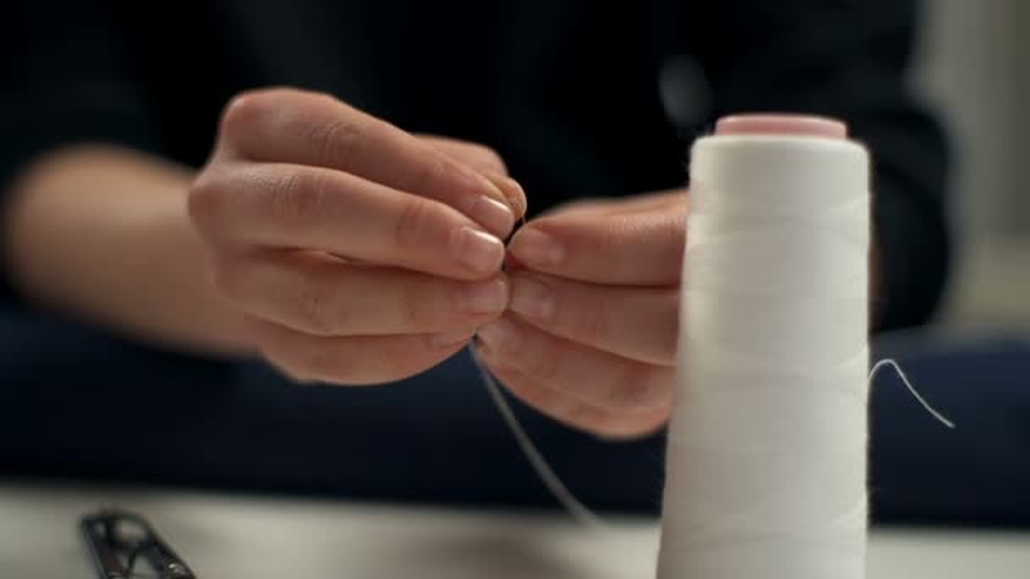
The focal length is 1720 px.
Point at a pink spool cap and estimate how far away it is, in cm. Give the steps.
Position in the image: (781, 126)
Edge pixels: (715, 124), (846, 127)
Span in the image = sqrt((846 - 715)^2 + (127 - 124)^2) = 131 px
Real span: about 3.1 cm
Depth = focal length * real span / span in the image = 1720 * 3.1 / 131 = 40.7 cm
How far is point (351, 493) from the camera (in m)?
0.59
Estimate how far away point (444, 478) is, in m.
0.58
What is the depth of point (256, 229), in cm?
43.7
